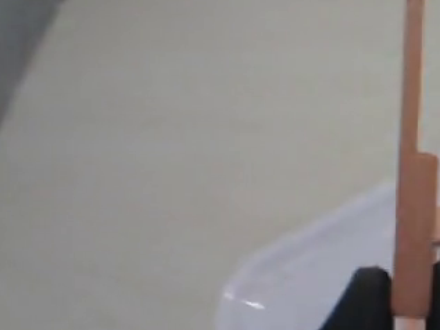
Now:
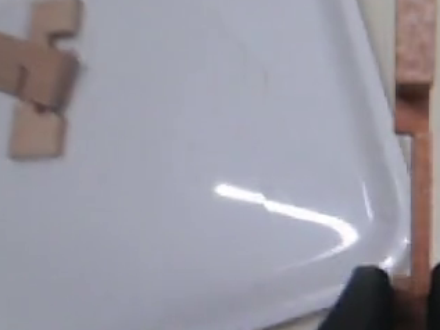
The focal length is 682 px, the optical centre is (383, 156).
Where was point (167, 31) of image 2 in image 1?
out of view
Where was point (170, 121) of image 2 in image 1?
out of view
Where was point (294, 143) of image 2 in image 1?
out of view
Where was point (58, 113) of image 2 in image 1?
out of view
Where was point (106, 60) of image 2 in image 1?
out of view
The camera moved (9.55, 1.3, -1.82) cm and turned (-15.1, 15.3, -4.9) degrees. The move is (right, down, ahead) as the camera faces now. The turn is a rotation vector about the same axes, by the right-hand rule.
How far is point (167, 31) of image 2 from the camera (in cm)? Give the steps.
Same point in image 1: out of view, so can't triangulate
Estimated depth: about 31.2 cm
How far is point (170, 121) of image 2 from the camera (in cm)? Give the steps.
Same point in image 1: out of view, so can't triangulate
Estimated depth: about 29.8 cm
